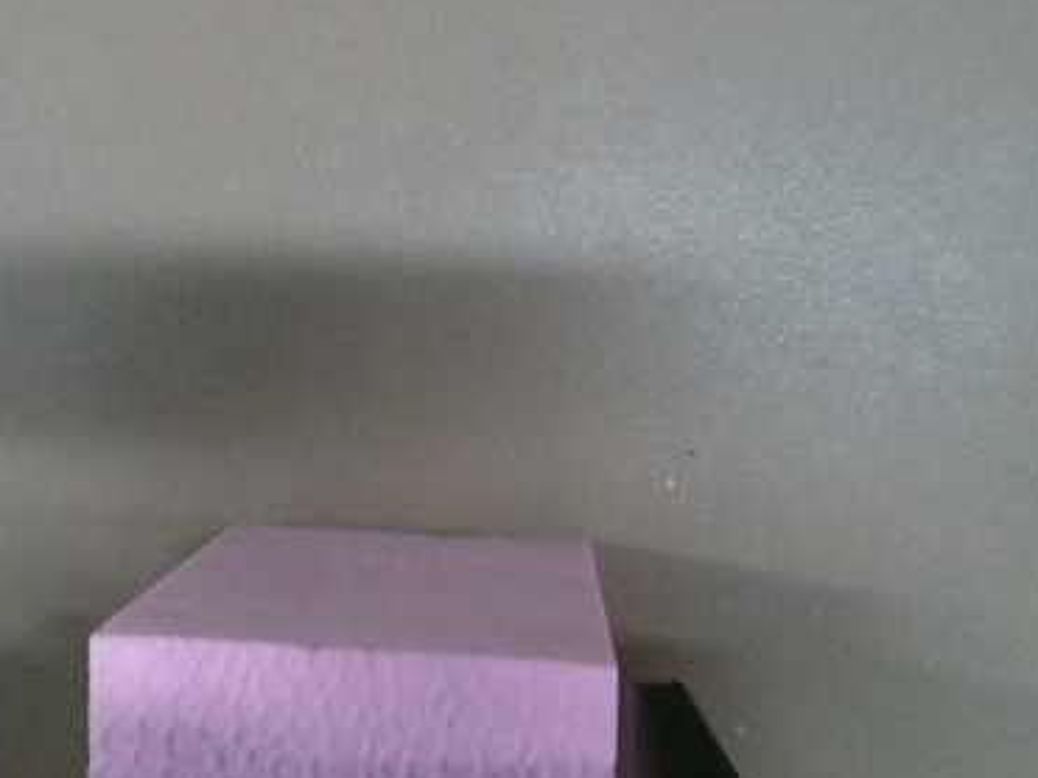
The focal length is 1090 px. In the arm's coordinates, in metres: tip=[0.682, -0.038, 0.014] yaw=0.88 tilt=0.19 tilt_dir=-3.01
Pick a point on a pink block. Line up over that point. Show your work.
Pink block: pixel (356, 734)
Spot straight below the gripper: (315, 700)
Error right in the image ≈ 0.013 m
Error up in the image ≈ 0.011 m (measured parallel to the ground, though from here the point appears below the landing spot)
Image right, in the arm's axes = (cos(yaw), sin(yaw)) = (cos(0.88), sin(0.88)) = (0.637, 0.771)
Image up, in the arm's axes = (-sin(yaw), cos(yaw)) = (-0.771, 0.637)
Move = error right × image right + error up × image up = 0.013 × (0.637, 0.771) + 0.011 × (-0.771, 0.637) = (0.000, 0.017) m
Target = tip + move = (0.682, -0.038) + (0.000, 0.017) = (0.682, -0.021) m
Distance to move = √(0.000² + 0.017²) = 0.017 m
Lined up already (within 0.02 m)? 0.017 < 0.02, so yes
